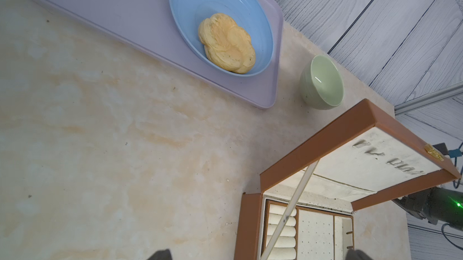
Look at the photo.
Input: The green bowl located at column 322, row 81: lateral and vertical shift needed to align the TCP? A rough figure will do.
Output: Right: 170 millimetres and up: 16 millimetres
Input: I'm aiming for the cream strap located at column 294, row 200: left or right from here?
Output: Right
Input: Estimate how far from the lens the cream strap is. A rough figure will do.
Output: 210 millimetres
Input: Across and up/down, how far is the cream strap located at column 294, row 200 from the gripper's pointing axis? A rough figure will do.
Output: Right: 48 millimetres and down: 57 millimetres
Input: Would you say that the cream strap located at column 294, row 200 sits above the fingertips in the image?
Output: Yes
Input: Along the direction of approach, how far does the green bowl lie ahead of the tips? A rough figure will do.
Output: 406 millimetres
